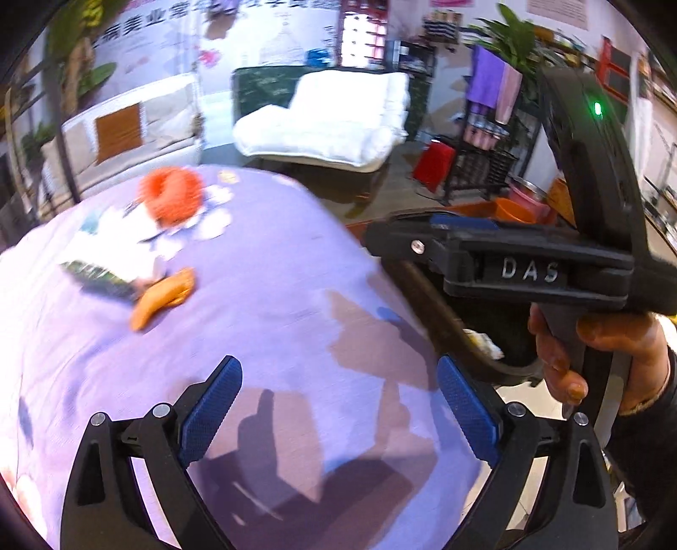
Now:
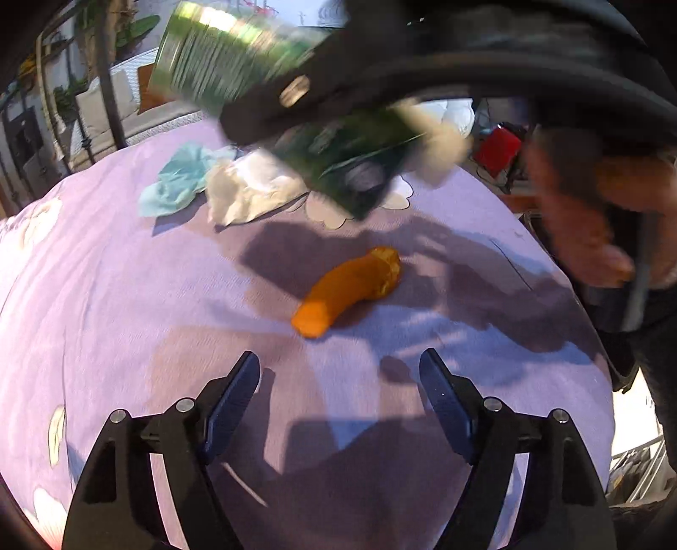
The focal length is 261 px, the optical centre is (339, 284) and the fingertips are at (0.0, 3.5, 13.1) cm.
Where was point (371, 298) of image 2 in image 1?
[168, 306]
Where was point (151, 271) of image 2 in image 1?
[71, 299]
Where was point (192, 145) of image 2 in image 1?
[96, 212]
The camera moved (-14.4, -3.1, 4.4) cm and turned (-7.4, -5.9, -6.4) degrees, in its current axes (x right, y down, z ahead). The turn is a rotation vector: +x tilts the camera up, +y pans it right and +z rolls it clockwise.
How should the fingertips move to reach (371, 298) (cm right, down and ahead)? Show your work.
Match in image 1: (168, 306)
Lens distortion: too large to triangulate
Depth ≈ 15.0 cm
Right of the camera = (x − centre x) × depth ÷ focal length = (371 − 339) × 15.0 ÷ 261 = 1.8 cm
Down from the camera = (y − centre y) × depth ÷ focal length = (298 − 284) × 15.0 ÷ 261 = 0.8 cm
Offset = (right, down, depth) − fingertips = (1.8, 0.8, 15.0) − (0.0, 3.5, 13.1) = (1.8, -2.7, 1.9) cm
If I closed now, would that point be between the fingertips? no
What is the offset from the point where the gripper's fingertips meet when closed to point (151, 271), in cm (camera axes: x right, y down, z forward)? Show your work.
Match in image 1: (71, 299)
Lens distortion: too large to triangulate
Depth ≈ 14.6 cm
Right of the camera ≈ -13.1 cm
Down from the camera ≈ -0.9 cm
Offset = (right, down, depth) − fingertips = (-13.1, -0.9, 14.6) − (0.0, 3.5, 13.1) = (-13.1, -4.4, 1.5) cm
If I closed now, would that point be between the fingertips? no
